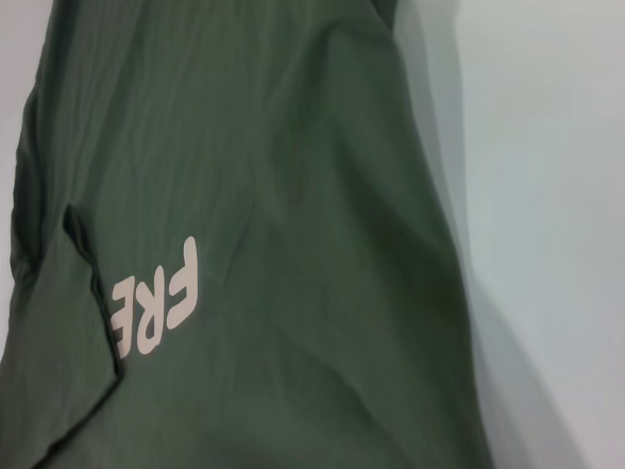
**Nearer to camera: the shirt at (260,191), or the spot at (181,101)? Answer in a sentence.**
Of the shirt at (260,191) and the spot at (181,101), the lower depth value goes to the shirt at (260,191).

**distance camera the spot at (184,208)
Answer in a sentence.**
The spot at (184,208) is at a depth of 38.3 cm.

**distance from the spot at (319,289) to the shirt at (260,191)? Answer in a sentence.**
Taking depth into account, the spot at (319,289) and the shirt at (260,191) are 6.5 cm apart.

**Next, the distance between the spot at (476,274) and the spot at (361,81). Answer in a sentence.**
The segment joining the spot at (476,274) and the spot at (361,81) has a length of 9.5 cm.

